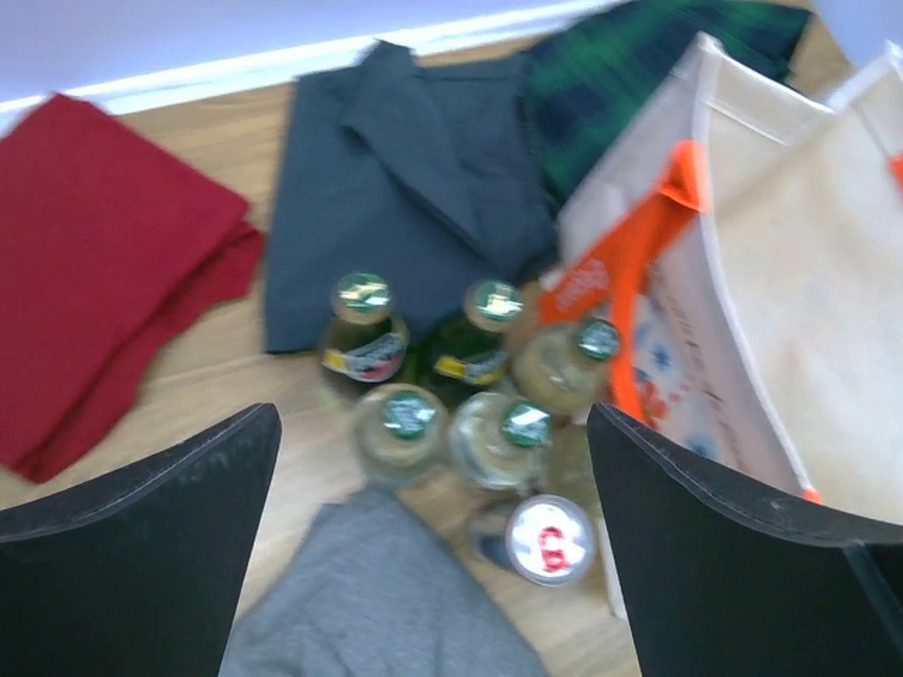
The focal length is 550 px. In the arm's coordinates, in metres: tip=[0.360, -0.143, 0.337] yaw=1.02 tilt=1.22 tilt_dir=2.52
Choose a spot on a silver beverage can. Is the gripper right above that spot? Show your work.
Silver beverage can: at (541, 536)
Spot straight below the gripper: (382, 498)
Error right in the image: about 0.090 m
Error up in the image: about -0.029 m
Image right, in the arm's axes = (cos(yaw), sin(yaw)) = (cos(1.02), sin(1.02)) = (0.523, 0.852)
Image up, in the arm's axes = (-sin(yaw), cos(yaw)) = (-0.852, 0.523)
Move = error right * image right + error up * image up = 0.090 * (0.523, 0.852) + (-0.029) * (-0.852, 0.523) = (0.072, 0.062) m
Target = tip + move = (0.360, -0.143) + (0.072, 0.062) = (0.432, -0.081) m
Length of the move = sqrt(0.072^2 + 0.062^2) = 0.095 m
Lined up (within 0.02 m)? 0.095 >= 0.02, so no
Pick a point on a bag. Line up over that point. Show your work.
Bag: at (766, 246)
Spot straight below the gripper: (382, 498)
Error right in the image: about 0.289 m
Error up in the image: about 0.185 m
Image right, in the arm's axes = (cos(yaw), sin(yaw)) = (cos(1.02), sin(1.02)) = (0.523, 0.852)
Image up, in the arm's axes = (-sin(yaw), cos(yaw)) = (-0.852, 0.523)
Move = error right * image right + error up * image up = 0.289 * (0.523, 0.852) + 0.185 * (-0.852, 0.523) = (-0.006, 0.343) m
Target = tip + move = (0.360, -0.143) + (-0.006, 0.343) = (0.354, 0.200) m
Length of the move = sqrt((-0.006)^2 + 0.343^2) = 0.343 m
Already lined up (within 0.02 m)? 0.343 >= 0.02, so no
